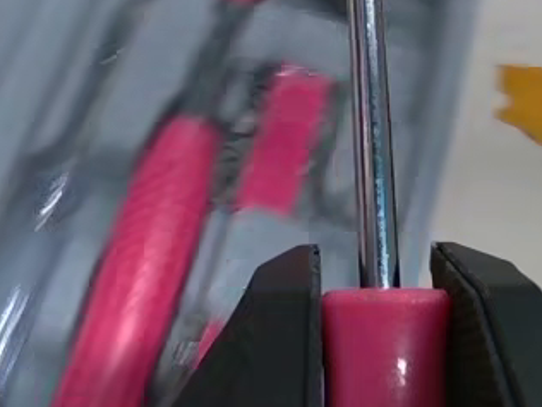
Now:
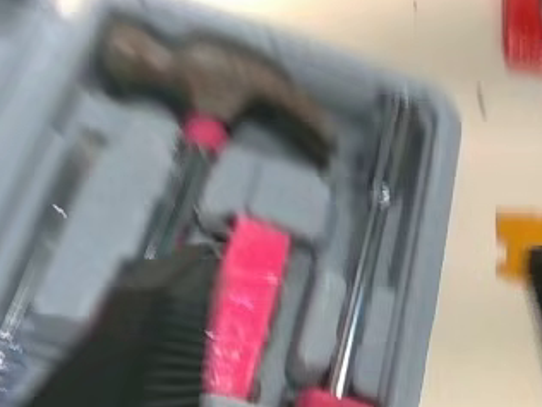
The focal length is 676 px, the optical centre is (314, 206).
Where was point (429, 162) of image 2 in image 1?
[448, 18]
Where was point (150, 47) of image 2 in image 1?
out of view
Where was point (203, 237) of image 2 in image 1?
[240, 81]
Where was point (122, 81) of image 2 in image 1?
out of view
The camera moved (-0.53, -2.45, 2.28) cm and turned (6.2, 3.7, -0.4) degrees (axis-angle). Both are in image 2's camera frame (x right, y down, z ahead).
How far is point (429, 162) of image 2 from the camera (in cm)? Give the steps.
In image 1: (448, 18)
Lens distortion: small
Corrected for the turn = (448, 18) rotated by (-6.2, -3.7, 0.4) degrees = (402, 97)
Shift in y = 97 - 162 = -65 px
Pixels from centre = 97 - 206 = -109 px
Depth = (focal length · move down - pixels from centre · move ahead) / shift = (676 · (-2.45) - (-109) · 2.28) / (-65) = (-1656.2 - (-248.52)) / (-65) = -1407.68 / (-65) = 21.7 cm
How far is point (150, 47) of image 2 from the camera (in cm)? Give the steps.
In image 1: out of view, so can't triangulate
Depth ≈ 20.4 cm
